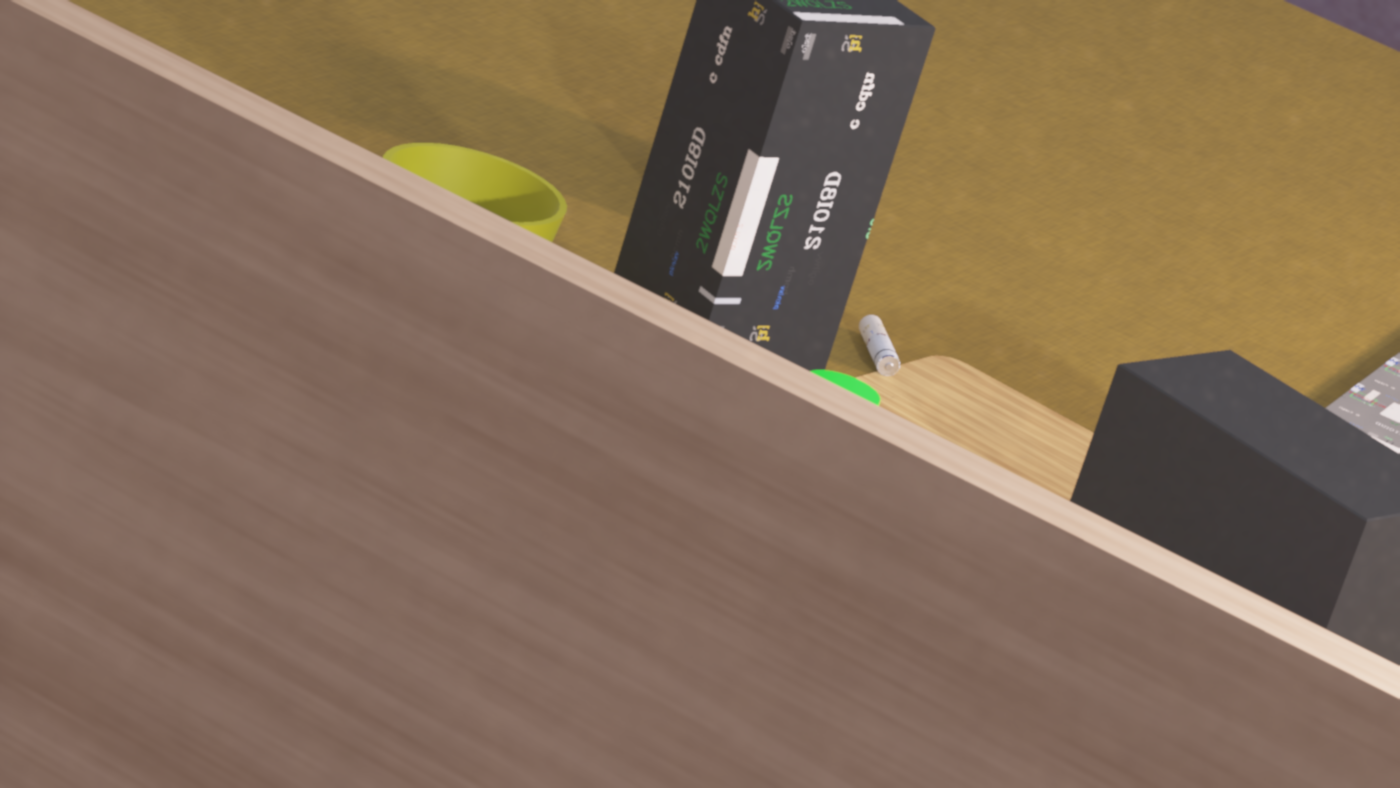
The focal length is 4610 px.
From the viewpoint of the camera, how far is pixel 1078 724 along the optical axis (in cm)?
129.3

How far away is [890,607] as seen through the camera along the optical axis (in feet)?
4.32

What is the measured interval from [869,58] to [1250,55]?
89.2 cm

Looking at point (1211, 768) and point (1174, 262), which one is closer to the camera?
point (1211, 768)

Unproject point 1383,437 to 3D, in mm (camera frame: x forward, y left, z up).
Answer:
(2134, -317, -20)

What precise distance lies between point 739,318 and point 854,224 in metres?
0.06

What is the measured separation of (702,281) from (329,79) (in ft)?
1.33

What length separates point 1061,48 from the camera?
2.58 meters

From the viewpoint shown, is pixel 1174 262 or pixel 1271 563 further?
pixel 1174 262

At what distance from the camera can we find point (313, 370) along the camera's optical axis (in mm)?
1399

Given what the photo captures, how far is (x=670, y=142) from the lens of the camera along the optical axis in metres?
1.86

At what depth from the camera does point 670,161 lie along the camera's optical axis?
186.2 cm

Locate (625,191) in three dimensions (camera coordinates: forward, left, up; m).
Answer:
(2.173, 0.035, 0.096)

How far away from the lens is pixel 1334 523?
1.81 meters

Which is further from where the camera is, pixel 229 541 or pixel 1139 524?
pixel 1139 524

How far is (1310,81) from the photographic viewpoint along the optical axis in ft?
8.74

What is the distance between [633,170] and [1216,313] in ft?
0.97
